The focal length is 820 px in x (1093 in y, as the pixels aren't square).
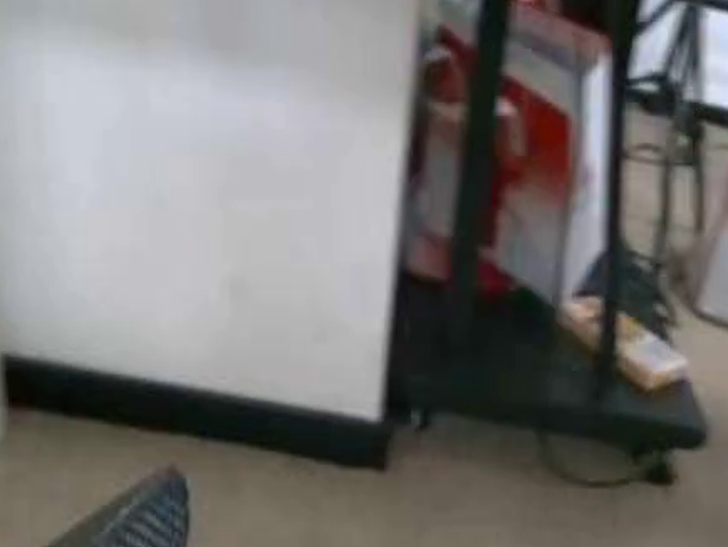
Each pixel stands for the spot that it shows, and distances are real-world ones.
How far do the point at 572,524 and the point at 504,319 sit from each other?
0.278 m

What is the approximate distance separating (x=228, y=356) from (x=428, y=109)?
1.173 feet

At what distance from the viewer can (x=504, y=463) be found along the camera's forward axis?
3.273ft

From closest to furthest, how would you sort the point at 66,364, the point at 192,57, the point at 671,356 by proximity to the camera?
the point at 192,57 → the point at 66,364 → the point at 671,356

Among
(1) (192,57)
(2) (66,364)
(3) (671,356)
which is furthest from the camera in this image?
(3) (671,356)

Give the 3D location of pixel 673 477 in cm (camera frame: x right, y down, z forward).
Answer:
(40.9, 20.1, 101.9)

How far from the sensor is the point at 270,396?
951mm

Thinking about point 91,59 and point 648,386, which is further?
point 648,386

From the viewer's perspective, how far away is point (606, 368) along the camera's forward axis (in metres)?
1.035

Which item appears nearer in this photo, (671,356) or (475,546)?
(475,546)

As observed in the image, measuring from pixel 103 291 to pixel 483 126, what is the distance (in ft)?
1.476

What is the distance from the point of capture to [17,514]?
835 millimetres

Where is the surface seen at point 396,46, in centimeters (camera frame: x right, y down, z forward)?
(3.6, -16.7, 82.9)

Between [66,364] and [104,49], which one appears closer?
[104,49]

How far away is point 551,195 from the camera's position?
104.7 cm

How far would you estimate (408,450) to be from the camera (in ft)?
3.270

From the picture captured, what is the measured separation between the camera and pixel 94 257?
91.9 centimetres

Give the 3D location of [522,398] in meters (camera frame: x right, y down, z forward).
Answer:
(0.198, 0.117, 0.985)

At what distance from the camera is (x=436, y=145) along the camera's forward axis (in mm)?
1097

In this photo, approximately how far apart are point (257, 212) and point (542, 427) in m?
0.400

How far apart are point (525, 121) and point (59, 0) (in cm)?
53.0

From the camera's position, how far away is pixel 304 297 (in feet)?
2.998

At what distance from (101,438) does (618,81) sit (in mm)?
670
